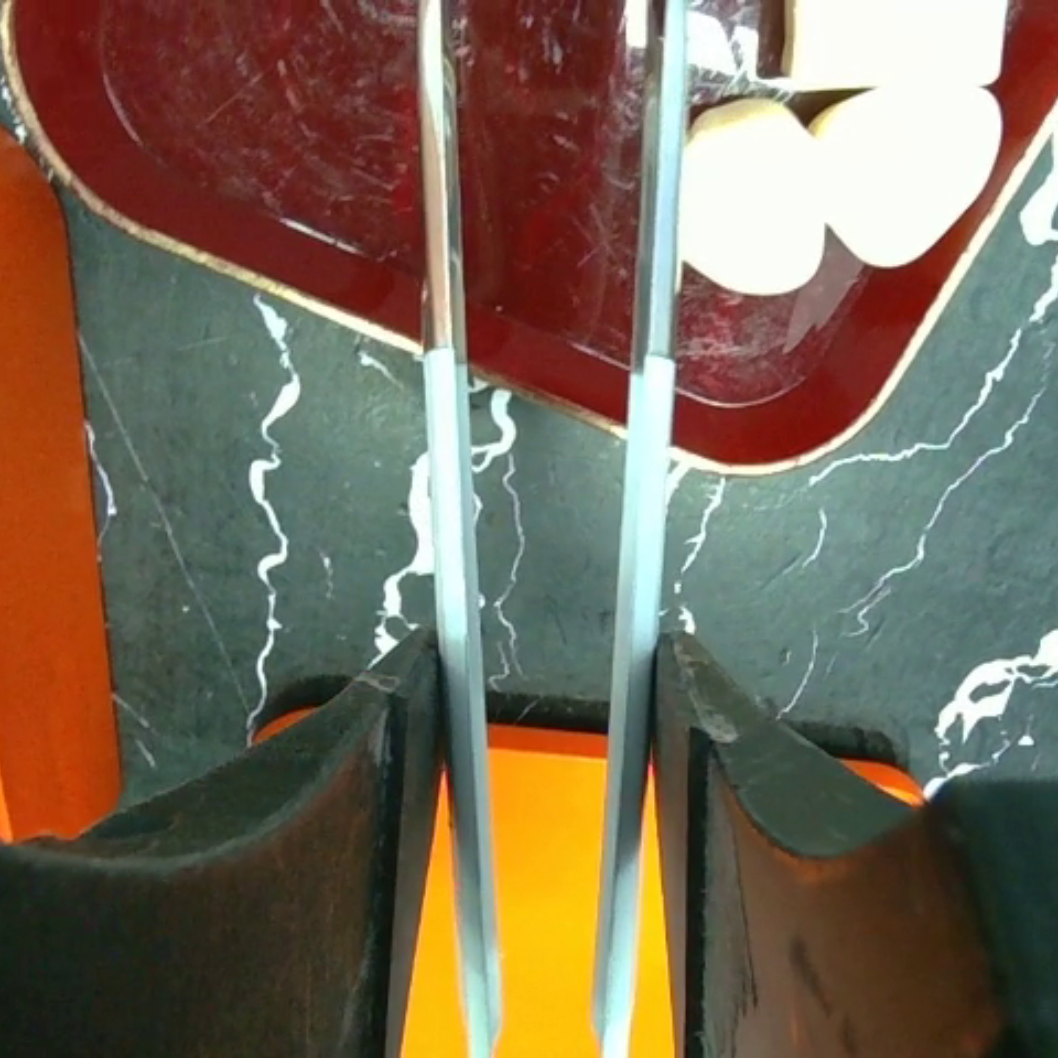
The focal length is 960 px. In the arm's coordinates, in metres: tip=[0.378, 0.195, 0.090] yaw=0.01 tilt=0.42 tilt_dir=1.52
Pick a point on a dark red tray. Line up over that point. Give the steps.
Dark red tray: pixel (214, 111)
Spot straight below the gripper: (548, 472)
Error right in the image ≈ -0.059 m
Error up in the image ≈ 0.076 m
Image right, in the arm's axes = (cos(yaw), sin(yaw)) = (cos(0.01), sin(0.01)) = (1.000, 0.010)
Image up, in the arm's axes = (-sin(yaw), cos(yaw)) = (-0.010, 1.000)
Move = error right × image right + error up × image up = -0.059 × (1.000, 0.010) + 0.076 × (-0.010, 1.000) = (-0.060, 0.075) m
New position = tip + move = (0.378, 0.195) + (-0.060, 0.075) = (0.318, 0.270) m
Length of the move = √((-0.060)² + 0.075²) = 0.096 m
Lined up before moving (within 0.02 m)? 0.096 ≥ 0.02, so no
